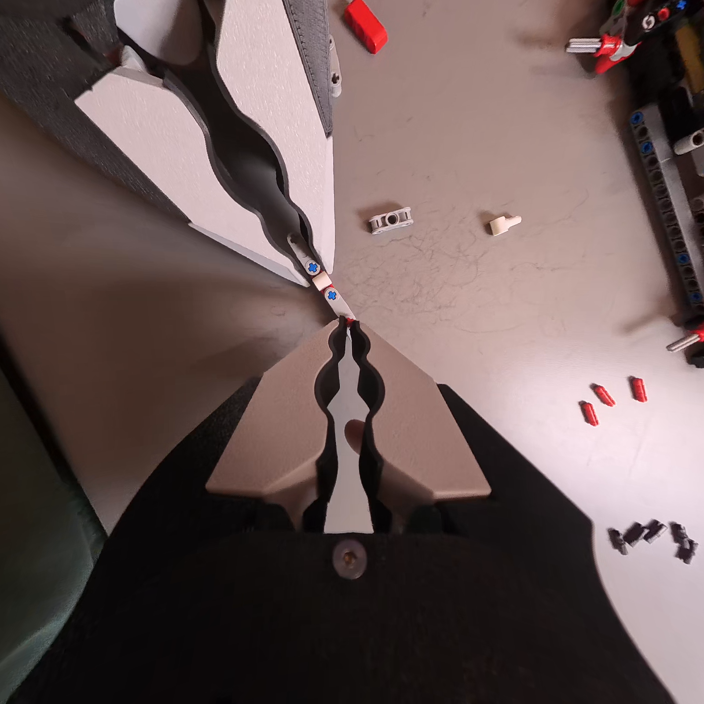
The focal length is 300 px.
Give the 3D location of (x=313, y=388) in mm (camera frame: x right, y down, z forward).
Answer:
(-12, 11, 91)

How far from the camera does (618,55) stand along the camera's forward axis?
14.4 cm

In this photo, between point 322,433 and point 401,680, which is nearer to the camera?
point 401,680

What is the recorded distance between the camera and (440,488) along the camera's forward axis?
6.4 centimetres

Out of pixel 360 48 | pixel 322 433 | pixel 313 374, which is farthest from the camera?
pixel 360 48

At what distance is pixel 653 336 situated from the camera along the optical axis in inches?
7.13

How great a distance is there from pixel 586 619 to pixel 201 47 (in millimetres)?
182

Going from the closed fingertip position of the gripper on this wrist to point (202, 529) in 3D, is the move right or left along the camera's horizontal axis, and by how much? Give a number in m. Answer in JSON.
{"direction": "left", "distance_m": 0.029}

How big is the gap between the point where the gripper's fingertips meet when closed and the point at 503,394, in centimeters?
10.7

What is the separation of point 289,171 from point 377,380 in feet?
0.279

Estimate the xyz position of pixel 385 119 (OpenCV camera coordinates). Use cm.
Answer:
(1.8, -12.4, 15.7)

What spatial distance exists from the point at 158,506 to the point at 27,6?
11.6 cm

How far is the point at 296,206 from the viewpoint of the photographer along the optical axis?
12.2 centimetres

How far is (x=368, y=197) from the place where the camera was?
0.535 feet

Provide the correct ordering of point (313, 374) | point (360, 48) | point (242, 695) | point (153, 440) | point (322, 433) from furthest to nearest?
point (153, 440) > point (360, 48) > point (313, 374) > point (322, 433) > point (242, 695)

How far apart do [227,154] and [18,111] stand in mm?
104

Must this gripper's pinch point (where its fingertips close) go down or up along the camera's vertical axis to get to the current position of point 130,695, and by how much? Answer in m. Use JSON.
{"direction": "down", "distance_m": 0.057}

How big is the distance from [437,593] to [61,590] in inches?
8.52

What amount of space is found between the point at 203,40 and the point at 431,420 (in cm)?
14.6

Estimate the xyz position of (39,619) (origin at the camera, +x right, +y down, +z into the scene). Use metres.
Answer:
(-0.153, 0.131, 0.144)

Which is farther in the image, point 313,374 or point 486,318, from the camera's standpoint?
point 486,318

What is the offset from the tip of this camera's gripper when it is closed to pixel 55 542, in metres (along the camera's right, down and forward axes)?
(-0.158, 0.116, 0.005)

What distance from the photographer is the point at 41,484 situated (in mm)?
159

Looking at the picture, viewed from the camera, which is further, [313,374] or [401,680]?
[313,374]

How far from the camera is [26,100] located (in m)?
0.079

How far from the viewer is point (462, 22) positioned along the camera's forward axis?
5.98 inches

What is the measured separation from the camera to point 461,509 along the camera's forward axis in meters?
0.061
